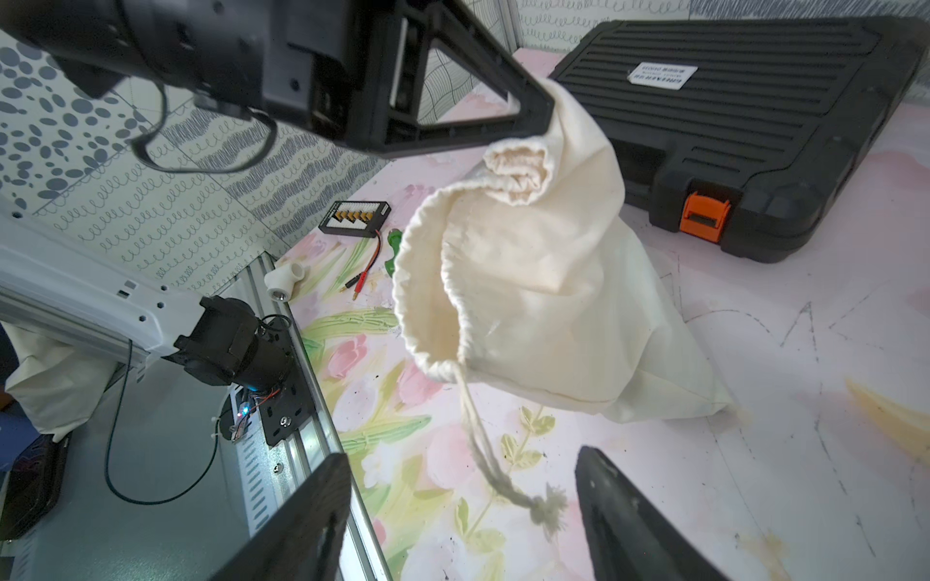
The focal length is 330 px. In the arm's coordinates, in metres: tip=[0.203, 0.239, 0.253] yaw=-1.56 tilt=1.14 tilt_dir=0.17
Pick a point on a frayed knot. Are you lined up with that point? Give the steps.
Frayed knot: at (547, 506)
Going straight down, the gripper lands at: (555, 521)
Offset right in the picture ≈ -0.006 m
Offset up in the picture ≈ 0.010 m
Picture right, in the arm's axes = (cos(yaw), sin(yaw)) = (cos(-1.56), sin(-1.56)) = (0.011, -1.000)
Picture up, in the arm's axes = (-sin(yaw), cos(yaw)) = (1.000, 0.011)
Move = offset right · picture right + offset up · picture up = -0.006 · (0.011, -1.000) + 0.010 · (1.000, 0.011) = (0.010, 0.006) m
Goal = tip + move = (0.203, 0.239) + (0.010, 0.006) = (0.213, 0.245) m
Distance to move = √(0.010² + 0.006²) = 0.012 m
Lined up (within 0.02 m)? 0.012 < 0.02, so yes
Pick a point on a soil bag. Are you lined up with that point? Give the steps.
Soil bag: at (528, 282)
Going straight down, the gripper lands at: (555, 521)
Offset right in the picture ≈ 0.024 m (measured parallel to the ground, though from here the point appears left of the landing spot)
Offset up in the picture ≈ 0.075 m
Picture right, in the arm's axes = (cos(yaw), sin(yaw)) = (cos(-1.56), sin(-1.56)) = (0.011, -1.000)
Picture up, in the arm's axes = (-sin(yaw), cos(yaw)) = (1.000, 0.011)
Move = offset right · picture right + offset up · picture up = 0.024 · (0.011, -1.000) + 0.075 · (1.000, 0.011) = (0.075, -0.023) m
Goal = tip + move = (0.203, 0.239) + (0.075, -0.023) = (0.278, 0.216) m
Distance to move = √(0.075² + (-0.023)²) = 0.078 m
Lined up (within 0.02 m)? 0.078 ≥ 0.02, so no
